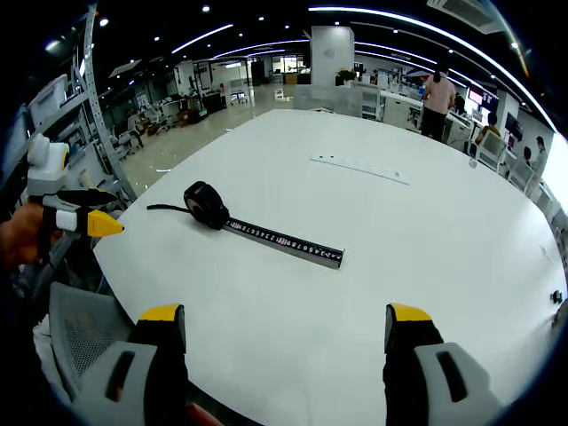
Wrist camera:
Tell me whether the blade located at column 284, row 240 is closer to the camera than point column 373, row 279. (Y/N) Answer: N
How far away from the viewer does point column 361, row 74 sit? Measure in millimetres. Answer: 3988 millimetres
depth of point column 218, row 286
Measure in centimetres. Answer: 27.2 centimetres
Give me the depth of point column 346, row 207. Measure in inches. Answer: 15.3 inches
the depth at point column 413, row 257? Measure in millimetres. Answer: 288 millimetres
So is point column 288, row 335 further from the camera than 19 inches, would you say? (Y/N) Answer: N
